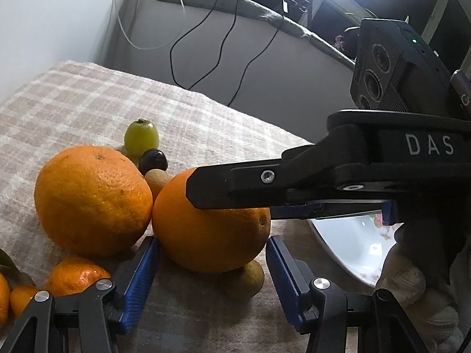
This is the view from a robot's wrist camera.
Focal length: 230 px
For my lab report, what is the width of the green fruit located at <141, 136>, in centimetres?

3.3

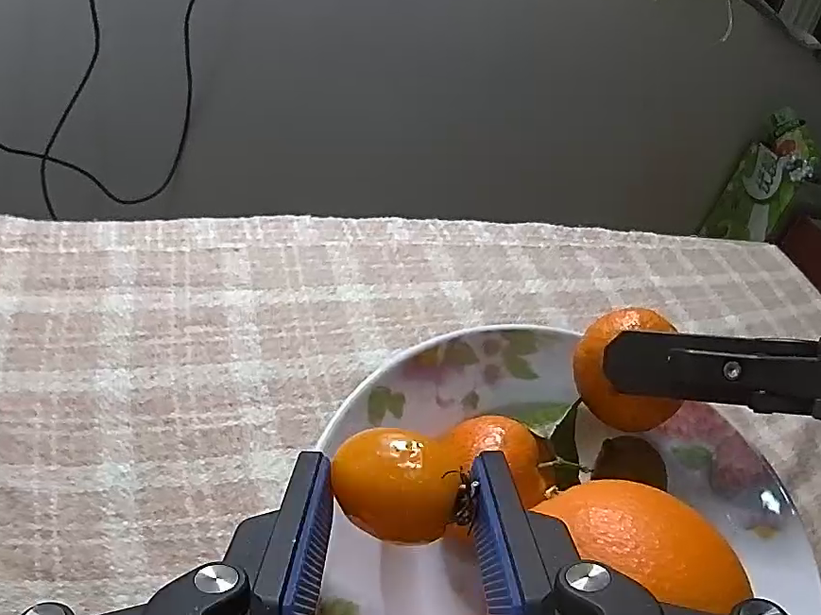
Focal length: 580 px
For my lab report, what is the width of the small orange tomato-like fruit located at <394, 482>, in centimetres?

2.6

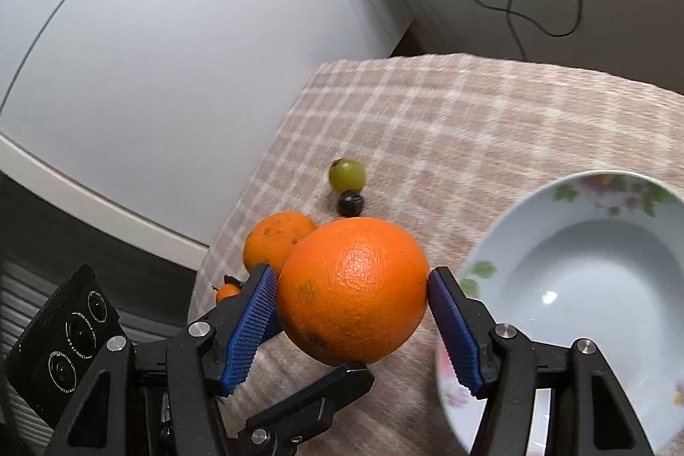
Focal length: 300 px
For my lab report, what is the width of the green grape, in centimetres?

3.3

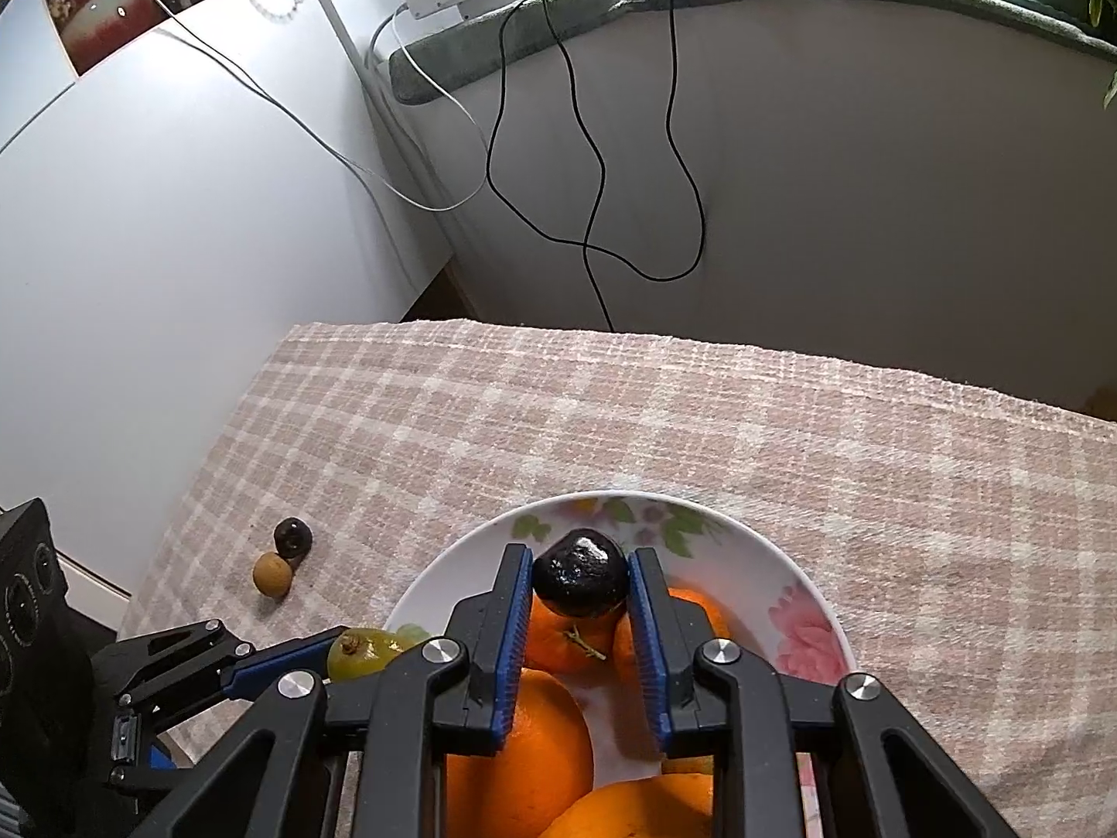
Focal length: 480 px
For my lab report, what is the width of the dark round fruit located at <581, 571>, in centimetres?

2.3

